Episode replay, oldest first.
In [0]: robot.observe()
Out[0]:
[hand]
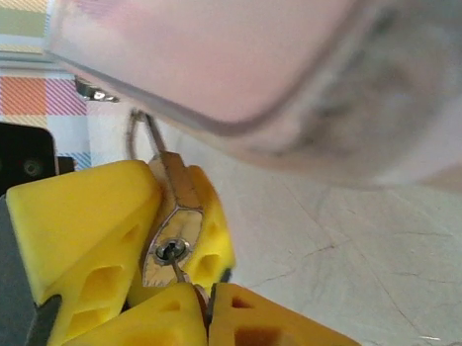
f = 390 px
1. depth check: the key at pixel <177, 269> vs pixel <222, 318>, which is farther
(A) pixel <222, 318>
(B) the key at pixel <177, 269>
B
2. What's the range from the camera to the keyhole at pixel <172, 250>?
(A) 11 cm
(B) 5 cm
A
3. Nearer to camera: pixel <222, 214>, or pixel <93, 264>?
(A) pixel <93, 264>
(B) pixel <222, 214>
A
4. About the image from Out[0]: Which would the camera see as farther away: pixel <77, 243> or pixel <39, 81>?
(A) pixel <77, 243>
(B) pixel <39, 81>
B
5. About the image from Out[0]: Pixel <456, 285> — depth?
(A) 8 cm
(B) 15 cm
B
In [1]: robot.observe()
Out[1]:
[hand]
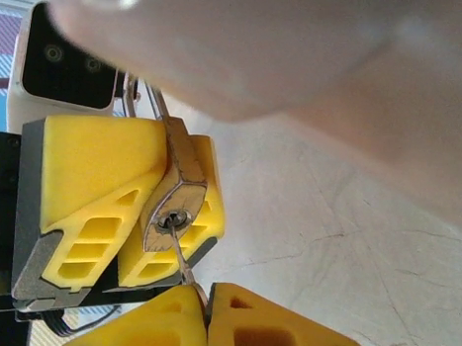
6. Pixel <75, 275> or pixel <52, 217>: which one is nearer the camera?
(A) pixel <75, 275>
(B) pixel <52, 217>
B
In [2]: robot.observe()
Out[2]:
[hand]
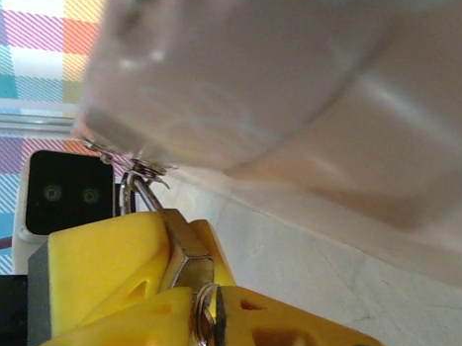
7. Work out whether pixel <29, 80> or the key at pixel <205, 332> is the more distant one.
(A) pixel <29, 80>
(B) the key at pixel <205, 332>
A
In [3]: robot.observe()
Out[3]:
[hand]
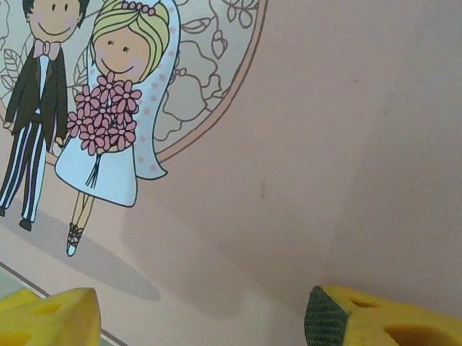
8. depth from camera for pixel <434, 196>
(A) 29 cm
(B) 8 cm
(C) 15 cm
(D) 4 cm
B
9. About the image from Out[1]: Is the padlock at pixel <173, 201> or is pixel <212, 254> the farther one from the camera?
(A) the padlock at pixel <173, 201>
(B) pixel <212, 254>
B
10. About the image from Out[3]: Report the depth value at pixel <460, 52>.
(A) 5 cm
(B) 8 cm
B
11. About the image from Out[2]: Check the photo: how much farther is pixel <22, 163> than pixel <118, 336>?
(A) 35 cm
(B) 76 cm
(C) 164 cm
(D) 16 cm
B
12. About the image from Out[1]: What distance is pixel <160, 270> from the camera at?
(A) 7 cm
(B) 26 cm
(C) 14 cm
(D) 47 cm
C
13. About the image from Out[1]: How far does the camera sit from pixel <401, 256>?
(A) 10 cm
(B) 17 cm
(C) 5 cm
B
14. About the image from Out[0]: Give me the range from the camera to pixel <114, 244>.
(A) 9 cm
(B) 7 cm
A
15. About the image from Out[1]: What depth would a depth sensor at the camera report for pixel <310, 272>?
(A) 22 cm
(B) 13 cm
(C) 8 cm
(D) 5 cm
A
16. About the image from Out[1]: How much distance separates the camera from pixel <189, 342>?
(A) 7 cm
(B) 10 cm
A
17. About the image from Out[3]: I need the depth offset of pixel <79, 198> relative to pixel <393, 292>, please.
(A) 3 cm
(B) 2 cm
A
